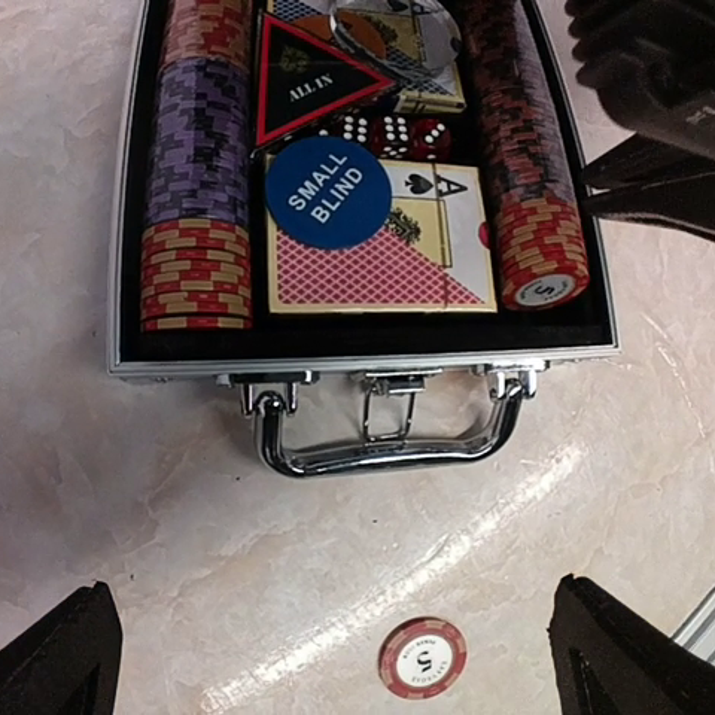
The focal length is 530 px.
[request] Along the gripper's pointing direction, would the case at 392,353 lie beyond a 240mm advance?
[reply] No.
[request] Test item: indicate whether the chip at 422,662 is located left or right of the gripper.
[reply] right
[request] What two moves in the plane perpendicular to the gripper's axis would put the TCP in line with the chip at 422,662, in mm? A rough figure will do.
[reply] right: 41, down: 120
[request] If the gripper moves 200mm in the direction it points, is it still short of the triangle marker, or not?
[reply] No.
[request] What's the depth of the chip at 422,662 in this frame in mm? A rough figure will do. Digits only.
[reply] 201
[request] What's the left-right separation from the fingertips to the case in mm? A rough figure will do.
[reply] right: 23
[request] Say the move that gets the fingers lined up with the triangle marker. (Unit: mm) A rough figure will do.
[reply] left: 7, up: 102
